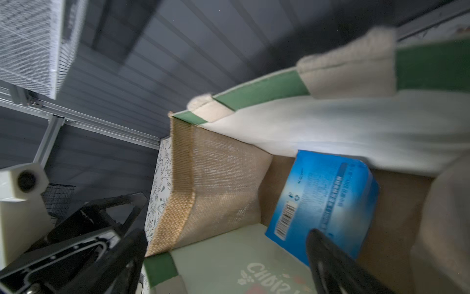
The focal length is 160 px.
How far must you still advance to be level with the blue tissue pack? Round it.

~4 inches

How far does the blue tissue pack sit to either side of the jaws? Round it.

right 5 inches

